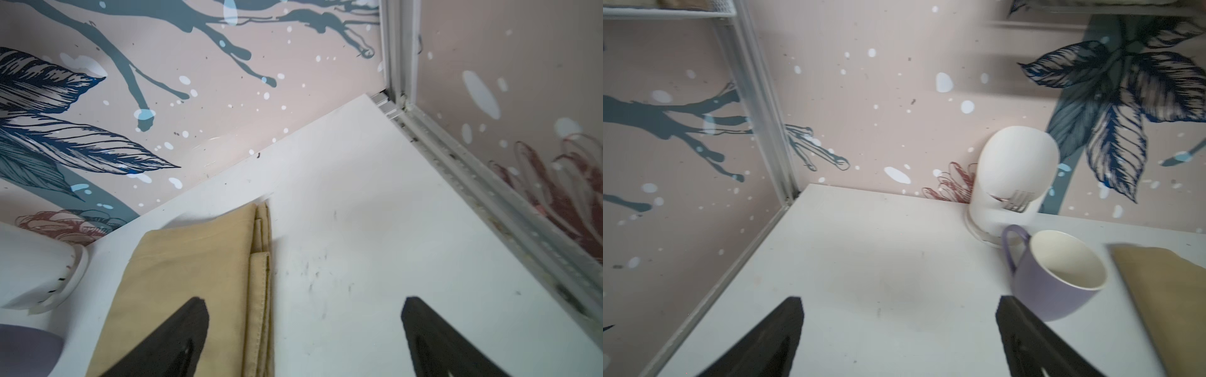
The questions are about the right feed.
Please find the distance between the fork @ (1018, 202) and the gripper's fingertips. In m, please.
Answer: 0.245 m
